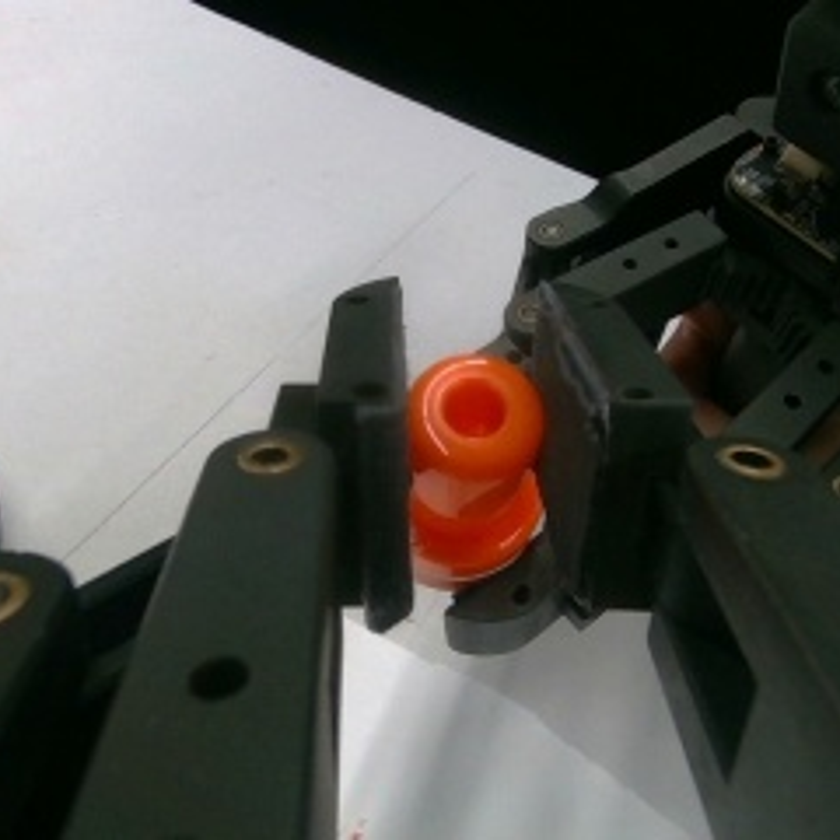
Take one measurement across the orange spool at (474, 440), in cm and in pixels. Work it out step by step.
Physical size ≈ 3.1 cm
Opposite edges: (474, 355), (474, 579)
Size in pixels = 579 − 355 = 224 px
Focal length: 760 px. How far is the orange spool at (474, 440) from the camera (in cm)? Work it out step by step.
Distance = focal length × physical size ÷ size in pixels = 760 × 3.1 ÷ 224 = 10.5 cm
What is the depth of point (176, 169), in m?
0.35
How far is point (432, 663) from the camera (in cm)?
20.7
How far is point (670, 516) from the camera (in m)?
0.08
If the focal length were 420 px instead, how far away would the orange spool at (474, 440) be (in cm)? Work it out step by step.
Distance = focal length × physical size ÷ size in pixels = 420 × 3.1 ÷ 224 = 5.8 cm
